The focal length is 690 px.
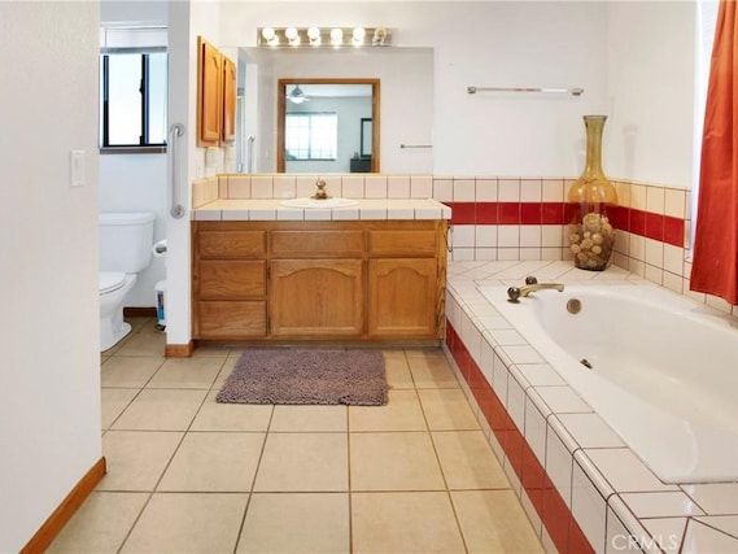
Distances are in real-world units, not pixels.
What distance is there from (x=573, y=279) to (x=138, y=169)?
274 centimetres

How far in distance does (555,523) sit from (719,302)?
5.05 ft

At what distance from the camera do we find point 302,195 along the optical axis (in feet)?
13.5

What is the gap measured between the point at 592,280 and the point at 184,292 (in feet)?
6.88

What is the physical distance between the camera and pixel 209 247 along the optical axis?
3.58 metres

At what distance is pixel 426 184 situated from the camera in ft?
13.4

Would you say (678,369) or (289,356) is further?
(289,356)

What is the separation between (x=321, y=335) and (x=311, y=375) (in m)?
0.41

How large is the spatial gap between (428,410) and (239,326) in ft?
4.13

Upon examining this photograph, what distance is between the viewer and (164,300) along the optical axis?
415 cm

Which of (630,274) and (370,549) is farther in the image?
(630,274)

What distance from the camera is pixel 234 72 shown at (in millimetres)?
4038

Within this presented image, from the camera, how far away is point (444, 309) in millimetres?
3659

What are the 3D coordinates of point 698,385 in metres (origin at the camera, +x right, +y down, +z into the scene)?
(1.27, 0.42, 2.61)

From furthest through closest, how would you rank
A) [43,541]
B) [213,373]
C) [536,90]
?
[536,90], [213,373], [43,541]

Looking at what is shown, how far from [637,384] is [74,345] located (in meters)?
2.19

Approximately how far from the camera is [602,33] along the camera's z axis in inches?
158

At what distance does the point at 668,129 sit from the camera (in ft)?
10.8

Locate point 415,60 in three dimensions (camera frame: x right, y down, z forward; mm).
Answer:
(275, -1276, 4035)

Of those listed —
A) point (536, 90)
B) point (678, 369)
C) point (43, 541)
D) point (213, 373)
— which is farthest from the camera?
point (536, 90)

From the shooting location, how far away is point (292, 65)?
13.3 ft

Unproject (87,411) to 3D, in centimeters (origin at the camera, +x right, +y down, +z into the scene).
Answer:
(-85, 41, 208)
